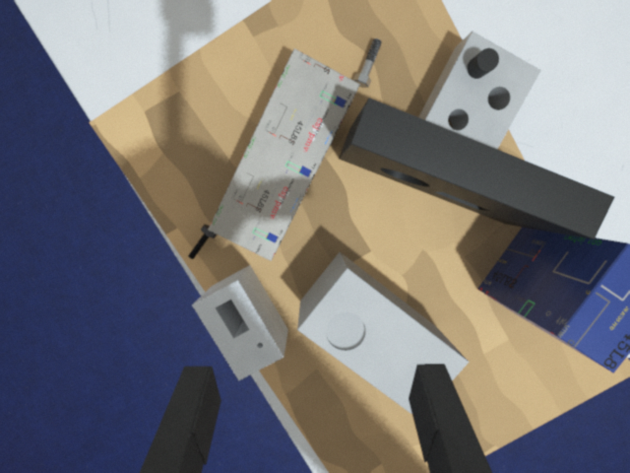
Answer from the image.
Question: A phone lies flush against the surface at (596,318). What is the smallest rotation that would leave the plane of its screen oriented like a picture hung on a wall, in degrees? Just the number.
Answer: 90

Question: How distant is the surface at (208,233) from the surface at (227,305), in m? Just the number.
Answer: 0.065

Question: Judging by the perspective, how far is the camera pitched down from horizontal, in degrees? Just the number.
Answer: 82

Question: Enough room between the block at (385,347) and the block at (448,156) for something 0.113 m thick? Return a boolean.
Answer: False

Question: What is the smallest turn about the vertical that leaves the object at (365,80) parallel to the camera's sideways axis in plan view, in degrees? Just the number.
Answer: 69

